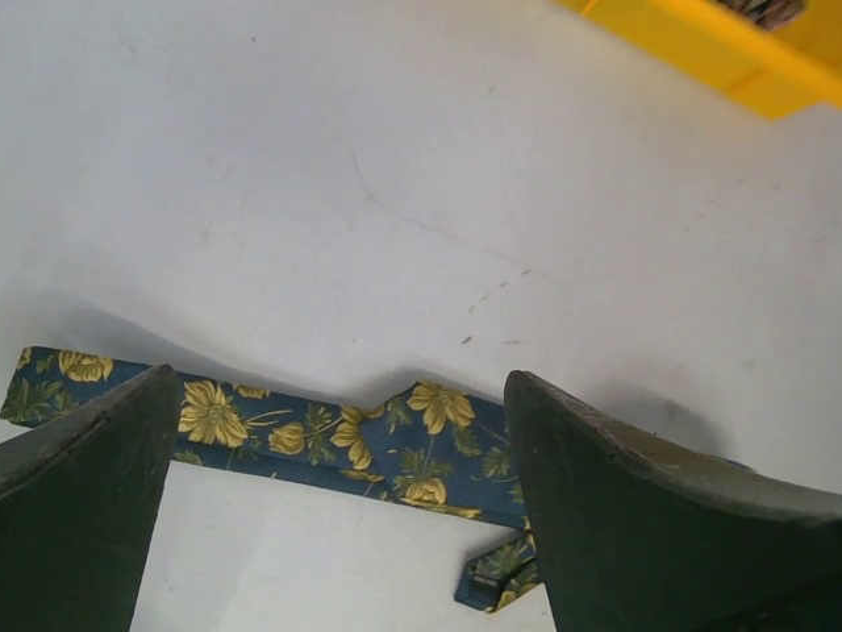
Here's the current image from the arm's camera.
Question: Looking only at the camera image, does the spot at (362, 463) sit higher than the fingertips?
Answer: No.

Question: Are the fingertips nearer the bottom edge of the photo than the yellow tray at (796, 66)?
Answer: Yes.

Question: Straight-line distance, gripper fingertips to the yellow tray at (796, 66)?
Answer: Around 39.8 centimeters, I'd say.

